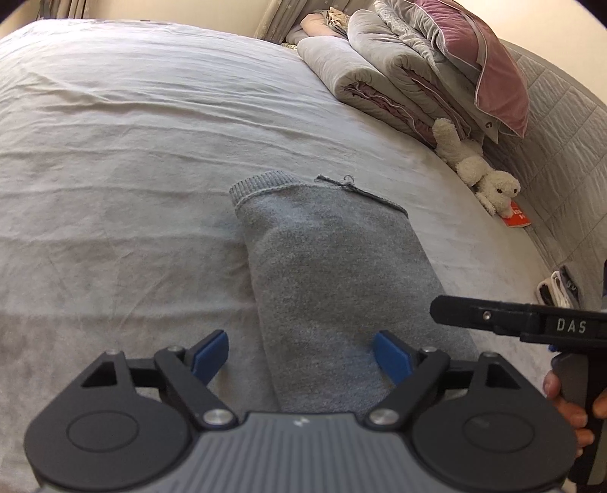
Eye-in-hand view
<question>So how far away from us is the pink pillow at (499, 76) in this picture (millimeters)? Just the number.</question>
<answer>463</answer>
<question>In this picture, how far from the camera is the grey knitted garment at (334, 273) (millimeters)? Just the number.</question>
<answer>174</answer>
<question>The red booklet at (516, 220) is less than 320 millimeters from camera, true?</question>
<answer>no</answer>
<question>Please tell me the depth of the point at (518, 125) as seen from the camera. [millimeters] Just the number.</question>
<answer>593</answer>
<question>How far is the white plush toy at (478, 167) from where the picture was taken (millimeters)? Just the number.</question>
<answer>635</answer>
